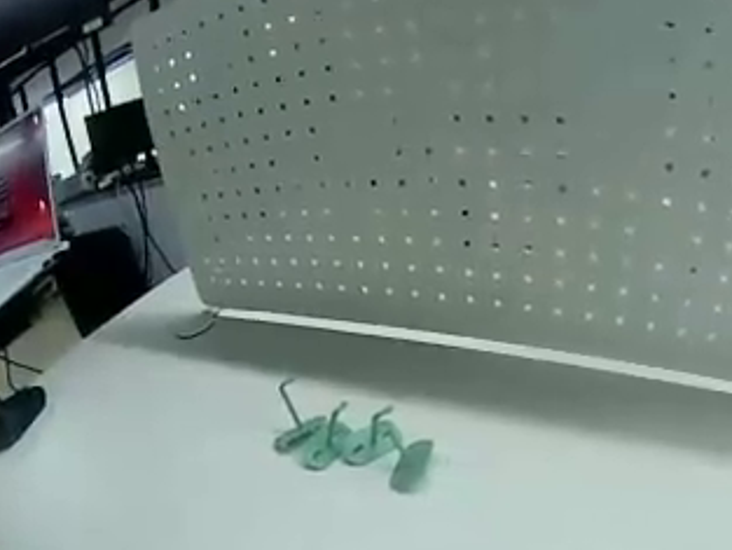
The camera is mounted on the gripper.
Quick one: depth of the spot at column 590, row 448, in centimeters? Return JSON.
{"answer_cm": 30.2}
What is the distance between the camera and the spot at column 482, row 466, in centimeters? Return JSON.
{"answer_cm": 30.6}
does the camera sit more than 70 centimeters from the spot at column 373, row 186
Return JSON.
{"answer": false}
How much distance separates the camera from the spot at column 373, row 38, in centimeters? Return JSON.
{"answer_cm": 35.8}
